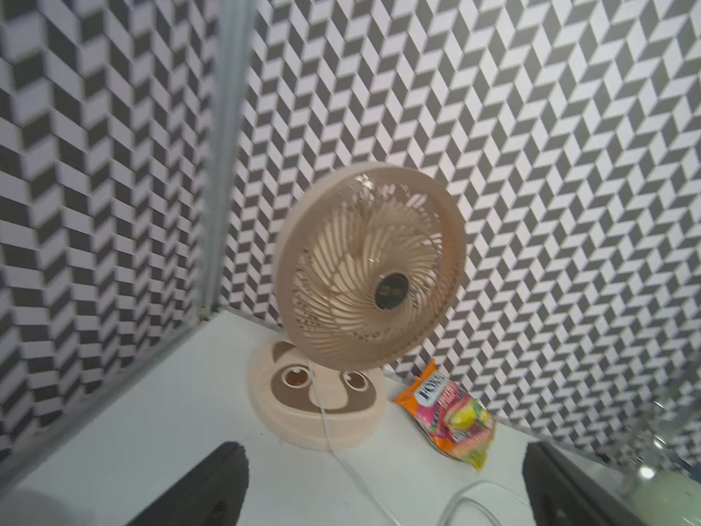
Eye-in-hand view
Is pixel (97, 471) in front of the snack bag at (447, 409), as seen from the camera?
Yes
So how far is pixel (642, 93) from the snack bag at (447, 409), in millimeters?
Straight line: 496 millimeters.
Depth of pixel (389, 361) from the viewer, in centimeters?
Close to 40.9 centimeters.
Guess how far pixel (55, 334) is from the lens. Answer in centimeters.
I'd estimate 31.4 centimeters.
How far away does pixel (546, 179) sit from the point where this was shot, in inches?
Depth: 16.6 inches.
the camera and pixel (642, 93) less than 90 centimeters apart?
Yes
